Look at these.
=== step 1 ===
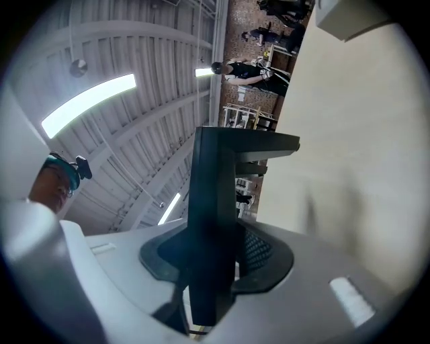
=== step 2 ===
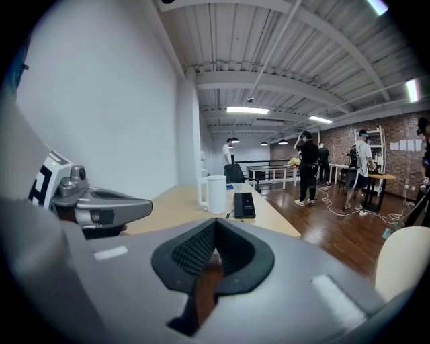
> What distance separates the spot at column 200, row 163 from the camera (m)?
2.1
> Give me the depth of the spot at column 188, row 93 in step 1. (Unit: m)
2.8
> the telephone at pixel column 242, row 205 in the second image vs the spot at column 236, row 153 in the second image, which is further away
spot at column 236, row 153 in the second image
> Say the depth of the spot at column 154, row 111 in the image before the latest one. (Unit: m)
1.7
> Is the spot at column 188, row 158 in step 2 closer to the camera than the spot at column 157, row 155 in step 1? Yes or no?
yes
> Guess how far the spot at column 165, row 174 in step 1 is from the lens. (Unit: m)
2.7
